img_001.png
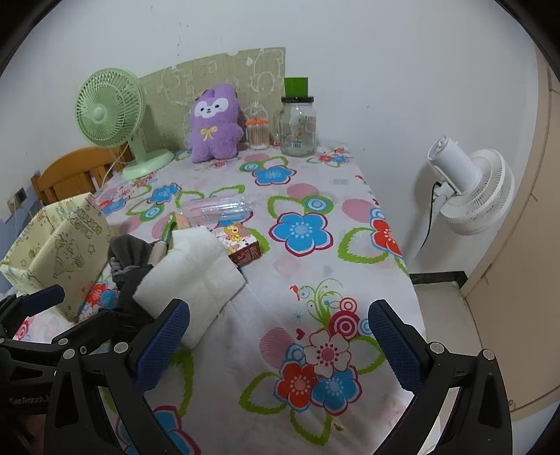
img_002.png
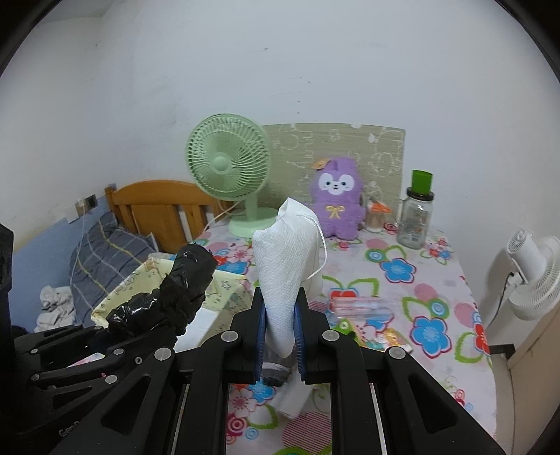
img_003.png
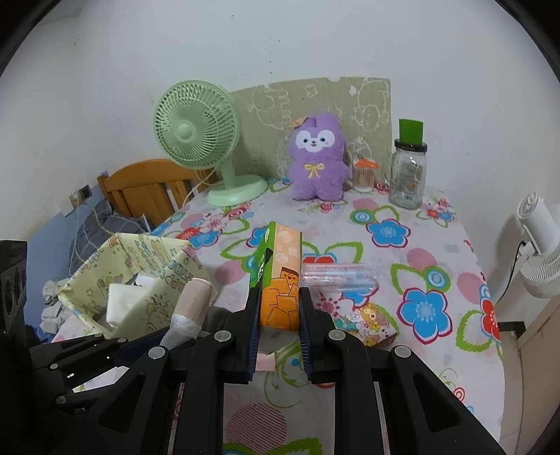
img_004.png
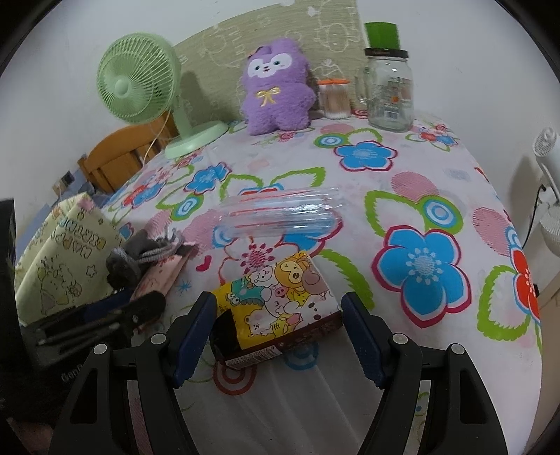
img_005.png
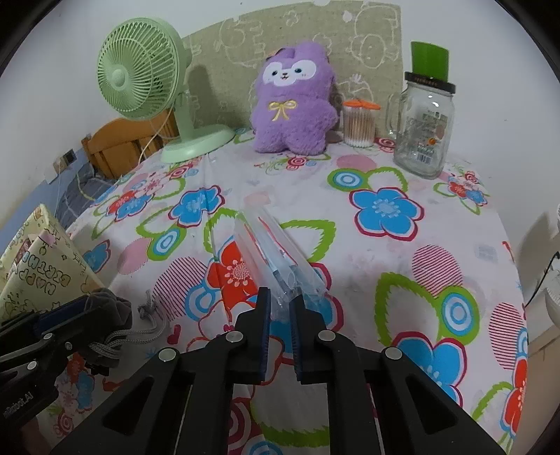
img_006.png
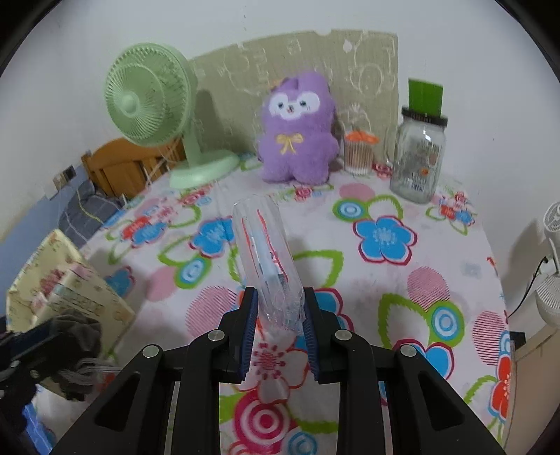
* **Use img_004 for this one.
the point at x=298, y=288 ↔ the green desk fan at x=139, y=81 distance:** 43.2 cm
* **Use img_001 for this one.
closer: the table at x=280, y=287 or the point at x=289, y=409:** the point at x=289, y=409
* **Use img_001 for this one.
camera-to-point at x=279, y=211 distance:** 30.7 cm
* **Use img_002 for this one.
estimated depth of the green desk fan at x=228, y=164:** 43.9 cm
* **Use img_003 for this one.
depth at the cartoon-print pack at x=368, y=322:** 19.8 cm
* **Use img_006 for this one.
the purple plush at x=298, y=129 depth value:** 31.0 cm
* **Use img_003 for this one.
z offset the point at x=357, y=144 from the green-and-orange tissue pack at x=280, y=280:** 37.8 cm
